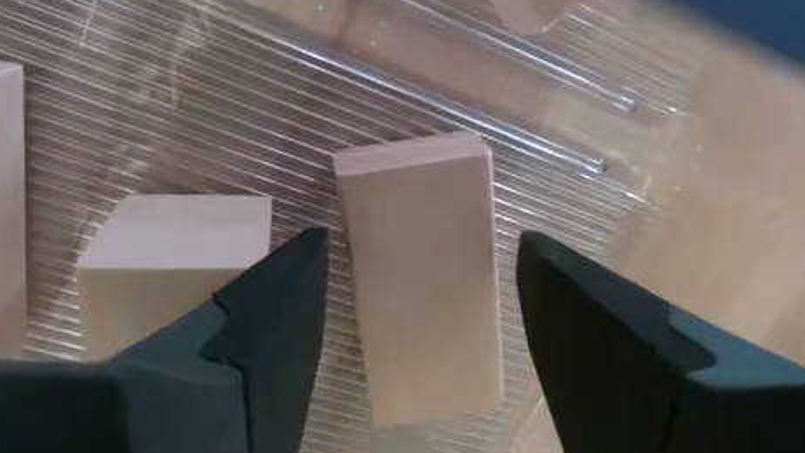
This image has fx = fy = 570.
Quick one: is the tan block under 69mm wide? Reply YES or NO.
YES
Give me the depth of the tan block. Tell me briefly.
The camera sees the tan block at a depth of 107mm.
